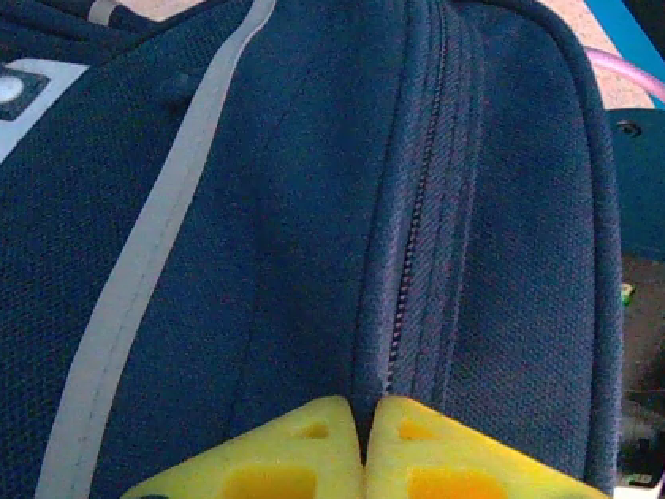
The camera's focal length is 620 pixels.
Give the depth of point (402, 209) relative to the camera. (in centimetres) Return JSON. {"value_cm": 10.3}
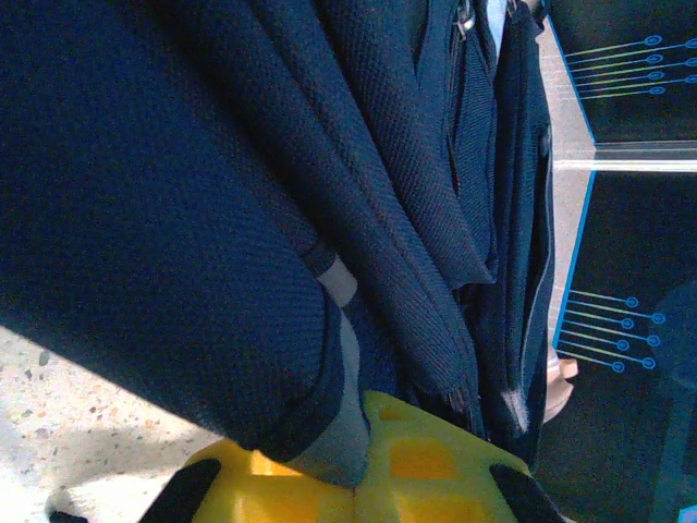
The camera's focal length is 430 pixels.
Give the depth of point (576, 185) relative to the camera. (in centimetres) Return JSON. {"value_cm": 67.3}
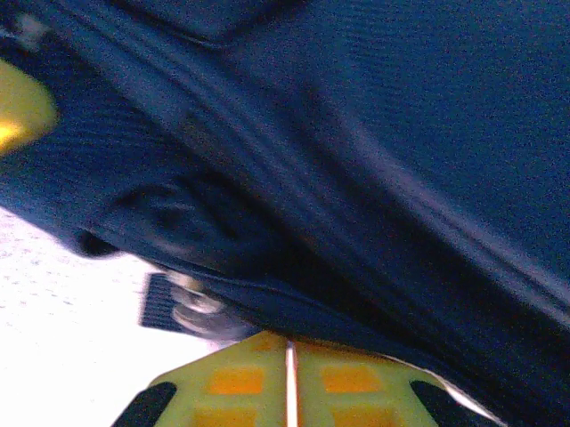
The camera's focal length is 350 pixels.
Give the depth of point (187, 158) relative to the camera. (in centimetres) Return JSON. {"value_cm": 9.9}
